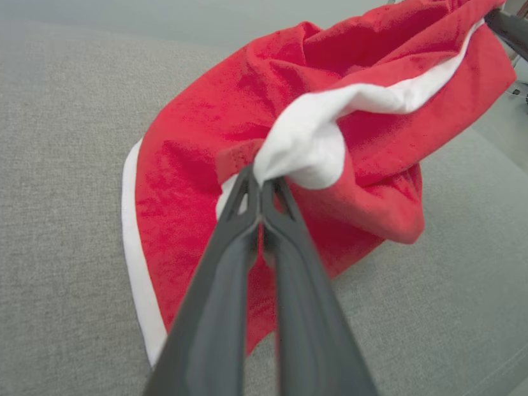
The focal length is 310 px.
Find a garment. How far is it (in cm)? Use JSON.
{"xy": [236, 129], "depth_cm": 21.9}
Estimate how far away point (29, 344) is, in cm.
13.4
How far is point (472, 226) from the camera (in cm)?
31.6
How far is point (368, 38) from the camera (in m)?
0.212
